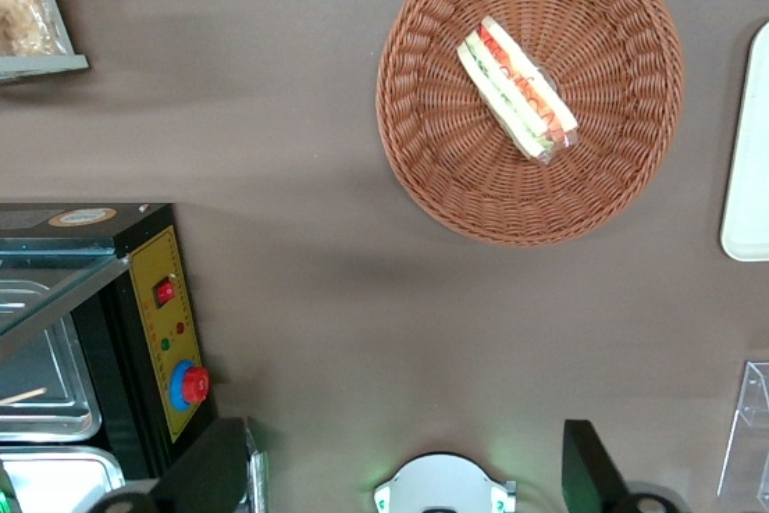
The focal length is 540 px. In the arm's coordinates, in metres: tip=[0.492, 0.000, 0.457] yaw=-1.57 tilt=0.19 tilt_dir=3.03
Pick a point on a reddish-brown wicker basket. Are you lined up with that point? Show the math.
Reddish-brown wicker basket: pixel (431, 177)
Going straight down, the gripper lands at: (443, 159)
Gap right in the image ≈ -0.012 m
Gap up in the image ≈ -0.015 m
Image right, in the arm's axes = (cos(yaw), sin(yaw)) = (cos(-1.57), sin(-1.57)) = (0.001, -1.000)
Image up, in the arm's axes = (-sin(yaw), cos(yaw)) = (1.000, 0.001)
Move = gap right · image right + gap up · image up = -0.012 · (0.001, -1.000) + (-0.015) · (1.000, 0.001) = (-0.015, 0.012) m
Target = tip + move = (0.492, 0.000) + (-0.015, 0.012) = (0.477, 0.012) m
Distance to move = √((-0.015)² + 0.012²) = 0.019 m
Lined up (within 0.02 m)? 0.019 < 0.02, so yes
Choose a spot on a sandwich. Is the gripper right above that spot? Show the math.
Sandwich: pixel (517, 89)
Going straight down, the gripper lands at: (443, 159)
Gap right in the image ≈ 0.069 m
Gap up in the image ≈ 0.077 m
Image right, in the arm's axes = (cos(yaw), sin(yaw)) = (cos(-1.57), sin(-1.57)) = (0.001, -1.000)
Image up, in the arm's axes = (-sin(yaw), cos(yaw)) = (1.000, 0.001)
Move = gap right · image right + gap up · image up = 0.069 · (0.001, -1.000) + 0.077 · (1.000, 0.001) = (0.077, -0.069) m
Target = tip + move = (0.492, 0.000) + (0.077, -0.069) = (0.569, -0.069) m
Distance to move = √(0.077² + (-0.069)²) = 0.103 m
Lined up (within 0.02 m)? 0.103 ≥ 0.02, so no
